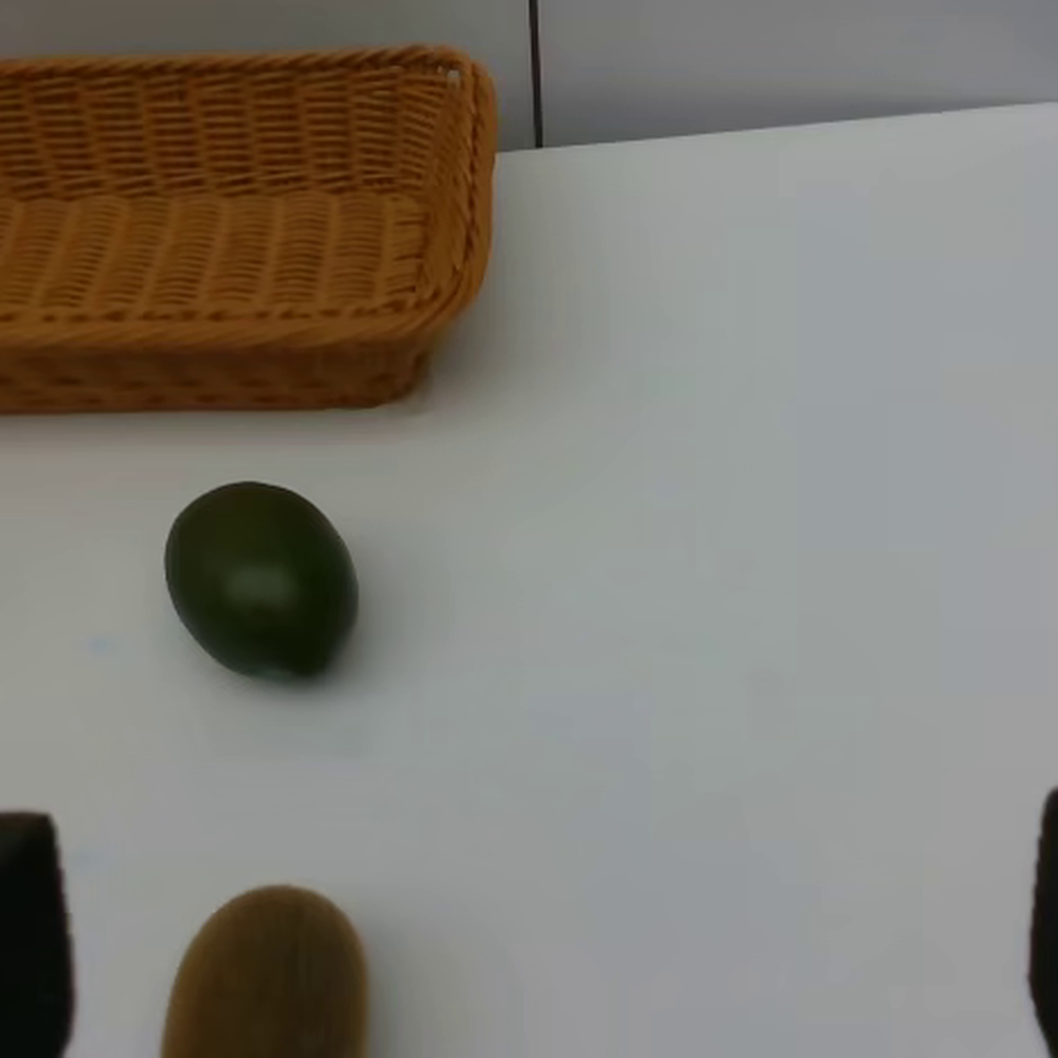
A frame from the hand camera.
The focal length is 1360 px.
Tell me the distance from the viewpoint to the orange-tan basket at pixel (196,230). Round it. Don't use digits. -> sixty-five centimetres
How much jaw opening does the green fruit at pixel (257,564) require? Round it. Don't use digits. -> six centimetres
Report the depth value at the brown kiwi at pixel (271,972). Round it. Don't use digits. -> thirty-five centimetres
Say the depth of the green fruit at pixel (257,564). Round it. Don't use digits. -> forty-three centimetres
